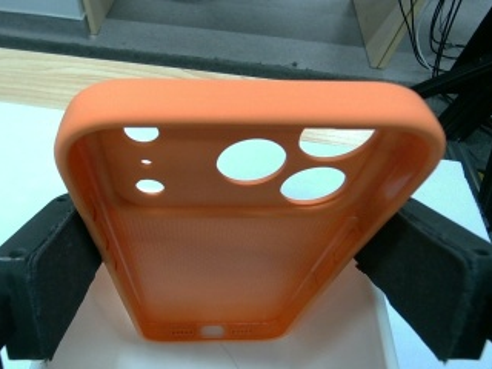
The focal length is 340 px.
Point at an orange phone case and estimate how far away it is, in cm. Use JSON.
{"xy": [225, 252], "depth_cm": 9.9}
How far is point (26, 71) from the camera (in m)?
0.323
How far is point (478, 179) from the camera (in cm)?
107.5
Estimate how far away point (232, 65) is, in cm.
135.7
